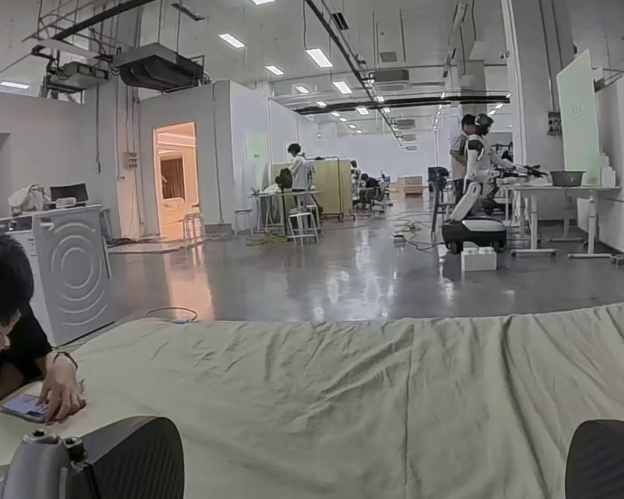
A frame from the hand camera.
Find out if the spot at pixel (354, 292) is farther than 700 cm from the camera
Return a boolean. False
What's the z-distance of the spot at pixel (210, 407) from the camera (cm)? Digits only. 64.3
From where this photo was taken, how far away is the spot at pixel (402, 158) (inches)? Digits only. 274.1
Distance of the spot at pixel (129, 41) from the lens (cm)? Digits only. 622.1
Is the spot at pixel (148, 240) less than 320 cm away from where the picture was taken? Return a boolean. False
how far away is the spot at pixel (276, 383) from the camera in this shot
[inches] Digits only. 28.2
